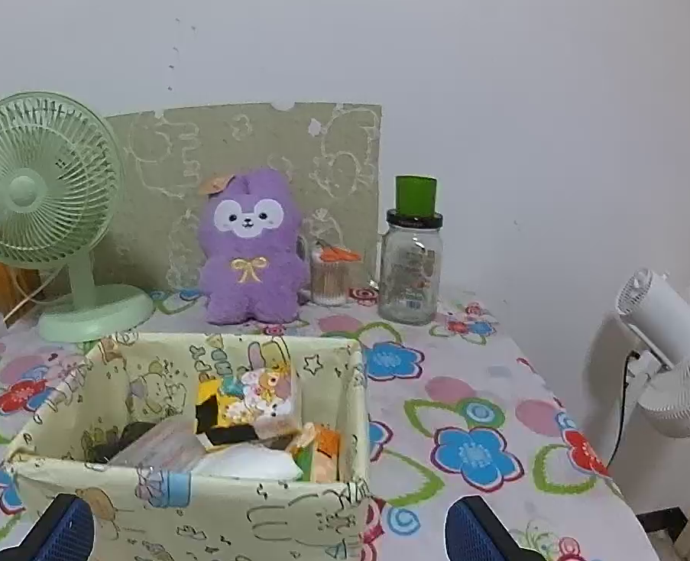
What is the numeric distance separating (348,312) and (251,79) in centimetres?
36.0

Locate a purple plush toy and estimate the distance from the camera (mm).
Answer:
[249, 251], 580 mm

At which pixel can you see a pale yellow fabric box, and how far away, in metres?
(195, 520), 0.194 metres

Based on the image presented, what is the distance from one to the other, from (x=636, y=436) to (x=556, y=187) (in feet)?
2.063

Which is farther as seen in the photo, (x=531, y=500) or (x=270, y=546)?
(x=531, y=500)

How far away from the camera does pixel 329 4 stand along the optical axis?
60.2cm

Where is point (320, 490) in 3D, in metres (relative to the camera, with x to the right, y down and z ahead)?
(-0.009, 0.091, 0.191)

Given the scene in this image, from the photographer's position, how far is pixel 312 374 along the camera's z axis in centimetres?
33.3

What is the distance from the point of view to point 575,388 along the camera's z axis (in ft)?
2.752

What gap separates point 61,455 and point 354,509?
183 millimetres

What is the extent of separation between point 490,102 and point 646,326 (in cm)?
41.0

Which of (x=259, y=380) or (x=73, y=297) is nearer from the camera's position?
(x=259, y=380)

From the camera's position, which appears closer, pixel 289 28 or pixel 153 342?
pixel 153 342

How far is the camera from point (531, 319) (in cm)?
78.2

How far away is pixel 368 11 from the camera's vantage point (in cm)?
61.0

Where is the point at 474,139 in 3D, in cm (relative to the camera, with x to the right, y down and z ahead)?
(20.0, -22.0, 68.3)

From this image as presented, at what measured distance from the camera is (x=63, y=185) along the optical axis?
0.435m

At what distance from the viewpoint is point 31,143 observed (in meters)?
0.412

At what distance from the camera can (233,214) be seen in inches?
23.69
